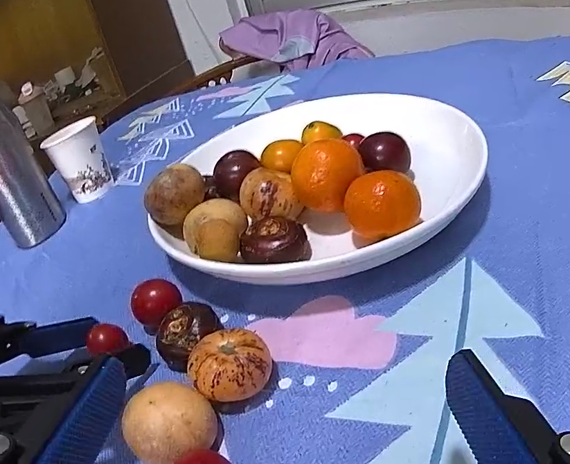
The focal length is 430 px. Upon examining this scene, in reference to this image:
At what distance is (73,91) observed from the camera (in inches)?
59.80

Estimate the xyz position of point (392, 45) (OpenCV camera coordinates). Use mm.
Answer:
(357, -623, 1299)

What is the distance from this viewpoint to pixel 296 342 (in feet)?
0.73

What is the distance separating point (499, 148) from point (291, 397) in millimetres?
266

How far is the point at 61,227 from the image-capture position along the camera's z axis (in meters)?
0.43

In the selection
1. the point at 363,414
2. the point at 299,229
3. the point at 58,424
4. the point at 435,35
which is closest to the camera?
the point at 58,424

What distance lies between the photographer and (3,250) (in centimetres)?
42.1

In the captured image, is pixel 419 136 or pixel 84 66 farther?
pixel 84 66

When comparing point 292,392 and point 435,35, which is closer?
point 292,392

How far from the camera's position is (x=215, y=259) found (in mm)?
249

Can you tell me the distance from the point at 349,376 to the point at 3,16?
2.09 metres

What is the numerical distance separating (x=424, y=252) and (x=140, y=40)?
1330mm

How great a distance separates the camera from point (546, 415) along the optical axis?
0.15 metres

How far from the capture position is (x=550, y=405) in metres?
0.15

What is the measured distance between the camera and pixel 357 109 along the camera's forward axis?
394 mm

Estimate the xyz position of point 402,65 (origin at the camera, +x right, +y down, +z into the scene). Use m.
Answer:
(0.160, -0.227, 0.537)

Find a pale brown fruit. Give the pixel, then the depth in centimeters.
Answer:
[168, 424], 16.7 centimeters

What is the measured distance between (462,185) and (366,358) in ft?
0.42
